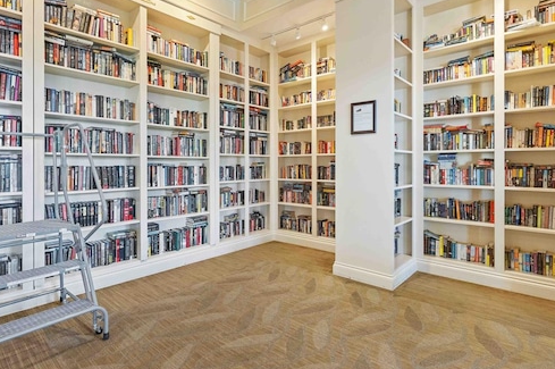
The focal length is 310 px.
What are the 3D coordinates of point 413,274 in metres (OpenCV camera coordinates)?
(1.44, 0.95, 3.54)

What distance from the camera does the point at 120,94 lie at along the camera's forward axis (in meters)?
3.27

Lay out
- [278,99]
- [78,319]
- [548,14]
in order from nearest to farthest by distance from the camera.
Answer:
[78,319] → [548,14] → [278,99]

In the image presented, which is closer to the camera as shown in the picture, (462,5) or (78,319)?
(78,319)

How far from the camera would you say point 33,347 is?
1993mm

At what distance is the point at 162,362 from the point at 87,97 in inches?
95.9

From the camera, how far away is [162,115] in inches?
137

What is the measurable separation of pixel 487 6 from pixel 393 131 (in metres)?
1.75

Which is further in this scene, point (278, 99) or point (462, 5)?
point (278, 99)

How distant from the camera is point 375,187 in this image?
316 cm

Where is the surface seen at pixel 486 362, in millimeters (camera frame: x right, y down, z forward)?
(1228, 1046, 2024)

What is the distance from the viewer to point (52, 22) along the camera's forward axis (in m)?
2.57

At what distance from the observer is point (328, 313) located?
8.49 ft

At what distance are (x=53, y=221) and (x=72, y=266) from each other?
0.40m

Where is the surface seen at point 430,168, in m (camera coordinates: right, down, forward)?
(1.68, -0.19, 3.57)

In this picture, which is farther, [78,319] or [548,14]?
[548,14]

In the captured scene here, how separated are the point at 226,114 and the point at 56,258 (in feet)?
8.26

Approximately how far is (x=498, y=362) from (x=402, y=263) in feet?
4.38

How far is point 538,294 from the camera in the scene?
3027mm

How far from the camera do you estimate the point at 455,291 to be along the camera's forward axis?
312 centimetres

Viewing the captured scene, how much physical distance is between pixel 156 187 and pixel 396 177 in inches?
103

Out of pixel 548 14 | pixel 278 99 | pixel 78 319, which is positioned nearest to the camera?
pixel 78 319

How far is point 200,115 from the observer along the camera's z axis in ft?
12.7
